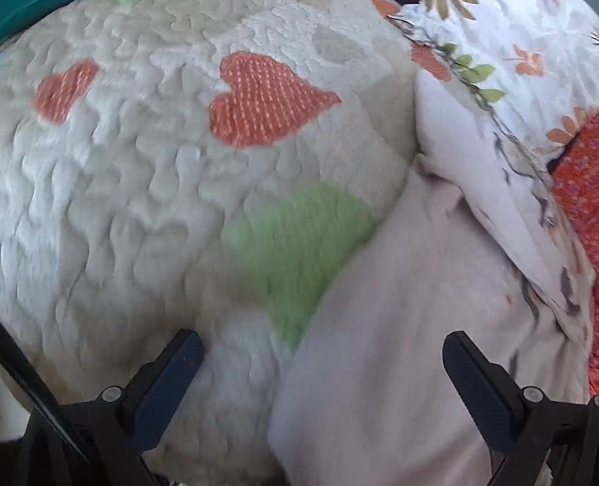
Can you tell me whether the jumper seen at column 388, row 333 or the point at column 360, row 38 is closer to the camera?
the jumper seen at column 388, row 333
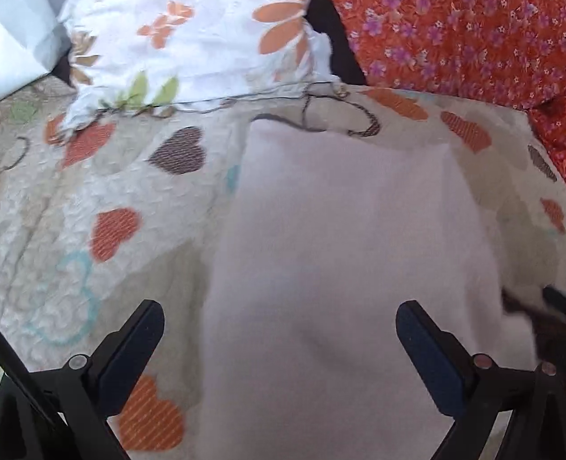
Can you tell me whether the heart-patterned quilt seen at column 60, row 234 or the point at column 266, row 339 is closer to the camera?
the point at column 266, row 339
